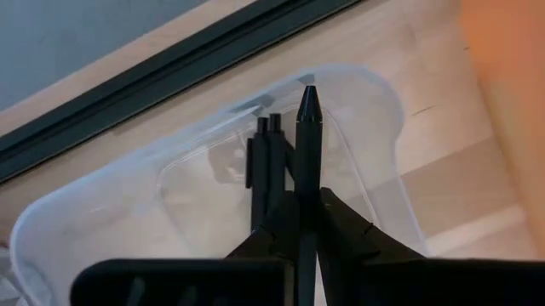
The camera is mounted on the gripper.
The camera is separated from the black pen at (306,144) by 10.2 centimeters.
The estimated depth of the shaft at (306,200) from the camera is 9.4 centimeters.
Between the black pen at (306,144) and the shaft at (306,200), the distance is 2.1 centimeters.
The vector from the point at (402,187) to the point at (225,245) has a length of 11.7 centimeters.
